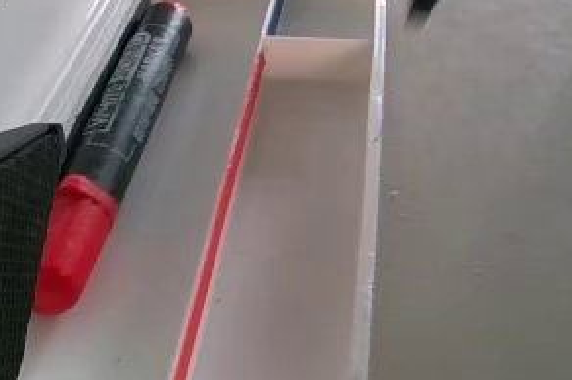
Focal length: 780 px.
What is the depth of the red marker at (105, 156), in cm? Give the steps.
Actual size ≈ 1.7 cm
Opposite edges: (77, 145), (134, 168)
Apparent size = √((134 - 77)² + (168 - 145)²) = 61 px
Depth = focal length × actual size / apparent size = 780 × 1.7 / 61 = 21.7 cm
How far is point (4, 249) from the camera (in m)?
0.08
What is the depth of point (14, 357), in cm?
8.2
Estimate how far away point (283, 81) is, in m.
0.25
